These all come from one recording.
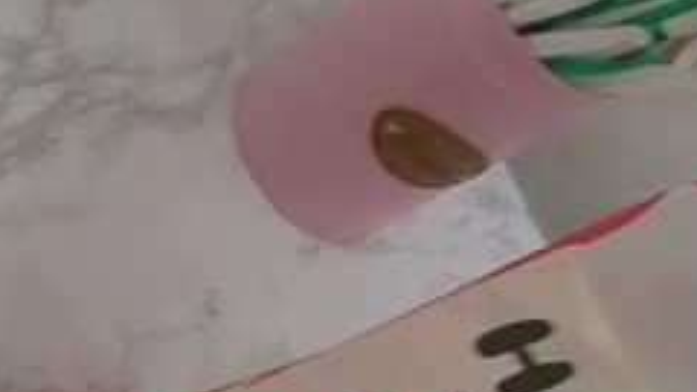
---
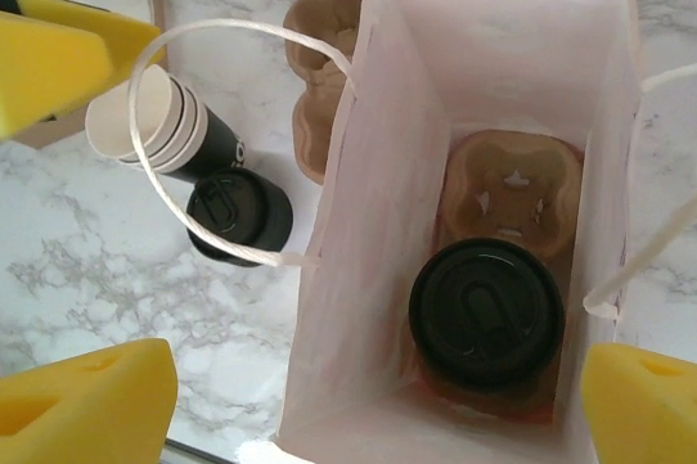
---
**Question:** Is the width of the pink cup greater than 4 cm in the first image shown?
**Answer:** Yes

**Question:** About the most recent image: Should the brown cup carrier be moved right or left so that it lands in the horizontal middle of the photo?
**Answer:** Left

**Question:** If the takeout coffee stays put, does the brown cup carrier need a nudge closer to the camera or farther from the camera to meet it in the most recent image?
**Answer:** Closer

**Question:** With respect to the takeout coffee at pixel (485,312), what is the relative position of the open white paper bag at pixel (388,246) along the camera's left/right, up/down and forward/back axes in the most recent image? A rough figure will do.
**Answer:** Left 5 cm, up 3 cm and forward 2 cm

